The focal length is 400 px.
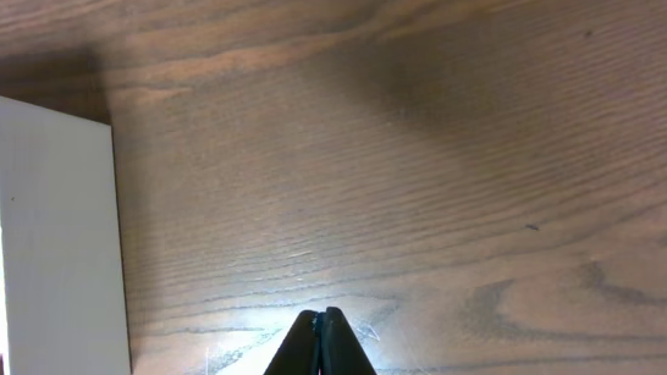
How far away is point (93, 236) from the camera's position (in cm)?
25.1

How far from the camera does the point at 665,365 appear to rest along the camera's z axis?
26.6cm

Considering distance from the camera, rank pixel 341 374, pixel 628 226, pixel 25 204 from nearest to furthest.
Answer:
pixel 341 374, pixel 25 204, pixel 628 226

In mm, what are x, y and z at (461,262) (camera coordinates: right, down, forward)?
(87, 51, 273)

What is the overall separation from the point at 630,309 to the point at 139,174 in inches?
13.85

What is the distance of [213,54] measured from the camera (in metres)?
0.284

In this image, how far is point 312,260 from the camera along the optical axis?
278mm

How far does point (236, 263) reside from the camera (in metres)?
0.280

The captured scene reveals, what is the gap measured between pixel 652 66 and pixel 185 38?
321 mm

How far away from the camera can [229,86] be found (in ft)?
0.928

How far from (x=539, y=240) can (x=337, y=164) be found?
0.145 m

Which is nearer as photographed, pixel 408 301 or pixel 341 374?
pixel 341 374

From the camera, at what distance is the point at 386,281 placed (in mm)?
275

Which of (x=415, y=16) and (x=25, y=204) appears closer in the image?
(x=25, y=204)

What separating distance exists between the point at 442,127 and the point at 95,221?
24.2cm

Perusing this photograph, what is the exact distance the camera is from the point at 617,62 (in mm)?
271

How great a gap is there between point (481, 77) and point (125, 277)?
0.291 m

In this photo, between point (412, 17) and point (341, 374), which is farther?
point (412, 17)

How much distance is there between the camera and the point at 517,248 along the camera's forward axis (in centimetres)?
27.2

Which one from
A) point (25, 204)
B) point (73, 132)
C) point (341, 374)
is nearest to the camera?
point (341, 374)

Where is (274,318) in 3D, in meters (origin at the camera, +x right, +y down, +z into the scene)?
(-0.042, 0.093, 0.278)

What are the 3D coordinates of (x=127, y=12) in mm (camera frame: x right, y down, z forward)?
(-152, -129, 287)

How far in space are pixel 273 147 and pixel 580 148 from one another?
0.209 m
